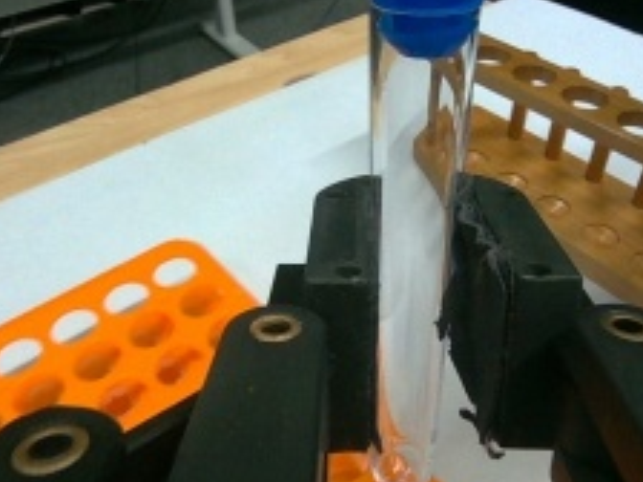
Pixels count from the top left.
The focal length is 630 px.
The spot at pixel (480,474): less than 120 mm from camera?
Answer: No.
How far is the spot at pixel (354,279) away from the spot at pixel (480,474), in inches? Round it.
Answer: Close to 8 in.
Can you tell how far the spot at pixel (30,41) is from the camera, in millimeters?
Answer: Its depth is about 1997 mm.
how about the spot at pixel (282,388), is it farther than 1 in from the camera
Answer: Yes.
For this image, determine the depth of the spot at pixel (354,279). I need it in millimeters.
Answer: It's roughly 77 mm from the lens.
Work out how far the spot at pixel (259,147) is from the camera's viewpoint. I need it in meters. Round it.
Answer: Depth: 0.42 m.
